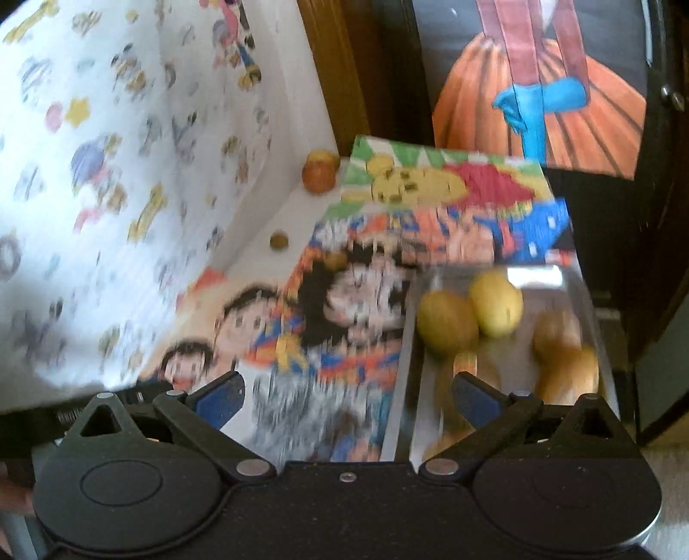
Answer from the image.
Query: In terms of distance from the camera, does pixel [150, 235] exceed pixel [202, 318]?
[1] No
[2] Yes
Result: 1
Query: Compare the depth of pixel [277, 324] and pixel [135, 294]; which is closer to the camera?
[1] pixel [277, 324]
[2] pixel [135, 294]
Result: 2
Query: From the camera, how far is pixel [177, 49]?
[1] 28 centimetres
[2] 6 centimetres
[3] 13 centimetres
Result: 1
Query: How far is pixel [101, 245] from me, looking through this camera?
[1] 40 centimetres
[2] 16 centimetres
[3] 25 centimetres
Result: 3
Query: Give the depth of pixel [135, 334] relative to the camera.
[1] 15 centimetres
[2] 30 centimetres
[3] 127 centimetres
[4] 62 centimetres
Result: 2
